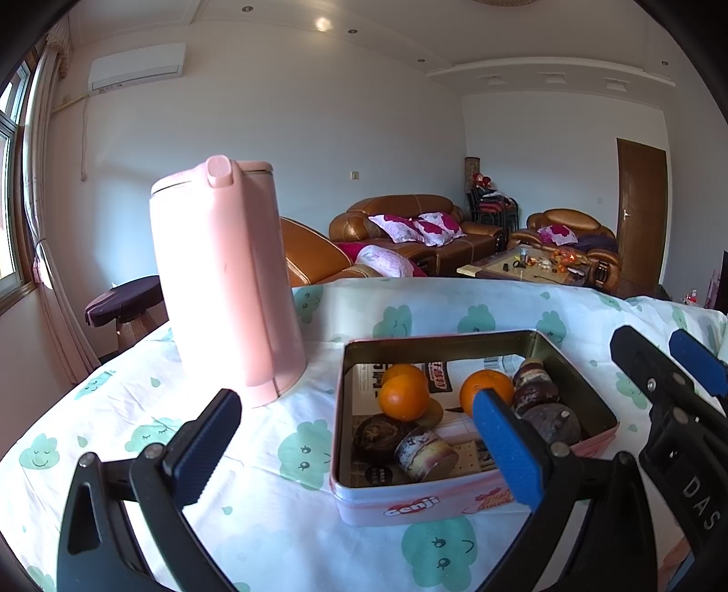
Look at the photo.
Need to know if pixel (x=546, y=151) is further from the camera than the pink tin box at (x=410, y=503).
yep

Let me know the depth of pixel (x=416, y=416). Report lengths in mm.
187 millimetres

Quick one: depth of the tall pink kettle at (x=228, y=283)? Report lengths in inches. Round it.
6 inches

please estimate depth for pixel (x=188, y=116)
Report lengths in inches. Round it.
59 inches

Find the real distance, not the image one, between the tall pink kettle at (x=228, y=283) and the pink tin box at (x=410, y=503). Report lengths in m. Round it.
0.16 metres

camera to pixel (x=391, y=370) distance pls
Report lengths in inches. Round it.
8 inches

